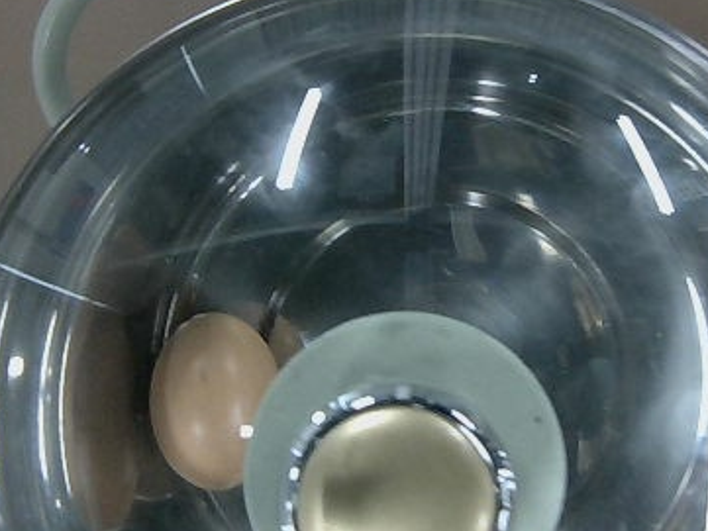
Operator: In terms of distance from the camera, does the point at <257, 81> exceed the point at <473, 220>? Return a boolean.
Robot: False
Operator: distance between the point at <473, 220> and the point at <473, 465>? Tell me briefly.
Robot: Estimated: 15.5 cm.
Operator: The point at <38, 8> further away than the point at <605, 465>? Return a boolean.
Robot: True
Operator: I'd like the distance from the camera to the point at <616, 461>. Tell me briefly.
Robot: Depth: 30.4 cm.
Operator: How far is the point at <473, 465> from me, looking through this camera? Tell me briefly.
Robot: Depth: 16.8 cm.
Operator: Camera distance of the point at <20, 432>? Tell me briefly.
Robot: I'd estimate 25.3 cm.
